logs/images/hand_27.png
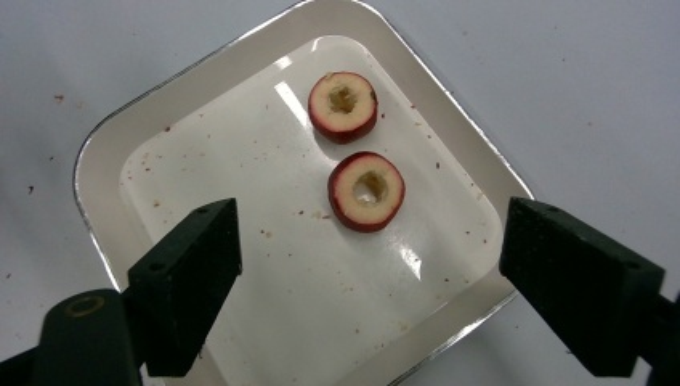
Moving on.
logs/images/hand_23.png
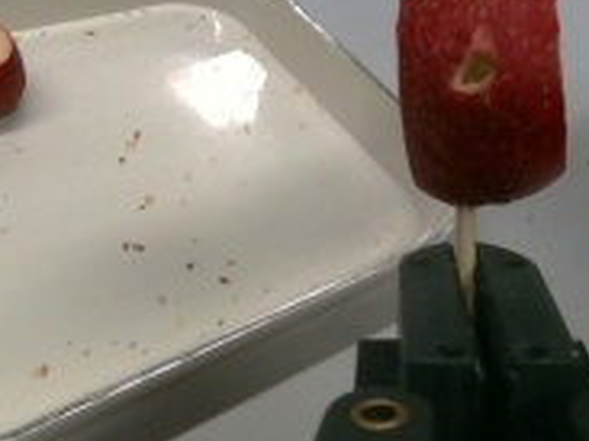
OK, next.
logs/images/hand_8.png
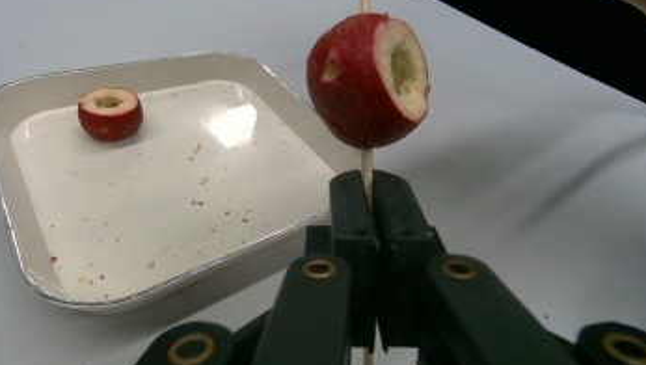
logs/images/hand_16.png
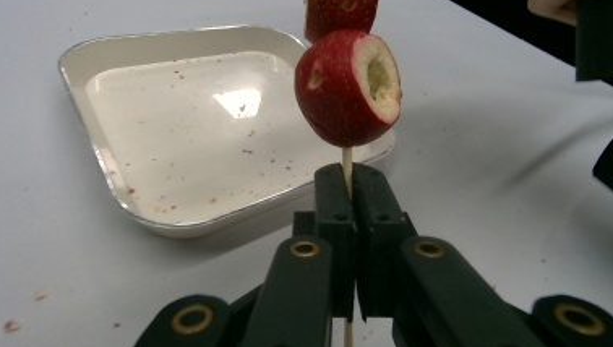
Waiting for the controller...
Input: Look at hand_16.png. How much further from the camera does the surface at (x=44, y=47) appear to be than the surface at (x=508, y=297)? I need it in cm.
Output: Approx. 6.2cm
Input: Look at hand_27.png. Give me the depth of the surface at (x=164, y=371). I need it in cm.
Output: Approx. 6.7cm
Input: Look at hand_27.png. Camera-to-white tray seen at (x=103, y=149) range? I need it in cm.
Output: Approx. 15.1cm
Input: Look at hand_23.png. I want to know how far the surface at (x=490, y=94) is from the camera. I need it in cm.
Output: Approx. 7.9cm
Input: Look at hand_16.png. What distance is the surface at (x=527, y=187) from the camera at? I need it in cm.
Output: Approx. 22.3cm
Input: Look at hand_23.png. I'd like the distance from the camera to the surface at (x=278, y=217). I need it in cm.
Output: Approx. 18.8cm
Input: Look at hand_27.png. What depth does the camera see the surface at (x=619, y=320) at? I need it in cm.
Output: Approx. 6.1cm
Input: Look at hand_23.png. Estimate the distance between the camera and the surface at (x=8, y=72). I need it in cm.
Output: Approx. 19.4cm
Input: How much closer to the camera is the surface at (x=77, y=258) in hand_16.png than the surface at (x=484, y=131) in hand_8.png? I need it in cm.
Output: 15.5cm
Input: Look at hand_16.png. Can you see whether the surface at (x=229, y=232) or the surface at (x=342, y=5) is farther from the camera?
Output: The surface at (x=229, y=232)
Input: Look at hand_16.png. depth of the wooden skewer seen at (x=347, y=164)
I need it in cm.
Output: Approx. 9.9cm
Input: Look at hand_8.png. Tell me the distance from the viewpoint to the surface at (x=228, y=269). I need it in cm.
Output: Approx. 16.8cm
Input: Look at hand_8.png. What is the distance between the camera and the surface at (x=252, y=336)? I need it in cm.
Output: Approx. 6.5cm
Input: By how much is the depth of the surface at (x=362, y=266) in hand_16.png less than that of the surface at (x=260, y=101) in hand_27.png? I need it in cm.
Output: 8.4cm
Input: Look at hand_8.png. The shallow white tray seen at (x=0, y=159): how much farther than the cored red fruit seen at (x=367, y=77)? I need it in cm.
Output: Approx. 9.5cm
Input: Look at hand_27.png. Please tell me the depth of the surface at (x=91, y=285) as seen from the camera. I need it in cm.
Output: Approx. 15.0cm
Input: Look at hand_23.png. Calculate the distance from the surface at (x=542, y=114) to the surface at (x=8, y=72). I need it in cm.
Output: Approx. 15.4cm
